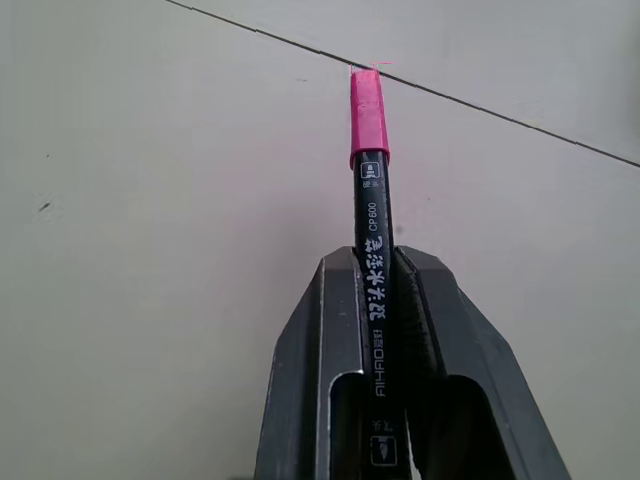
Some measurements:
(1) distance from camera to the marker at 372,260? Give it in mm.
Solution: It's about 86mm away.
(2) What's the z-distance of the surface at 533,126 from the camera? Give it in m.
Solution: Its depth is about 0.178m.
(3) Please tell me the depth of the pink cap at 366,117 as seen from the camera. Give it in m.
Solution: Looks like 0.106m.
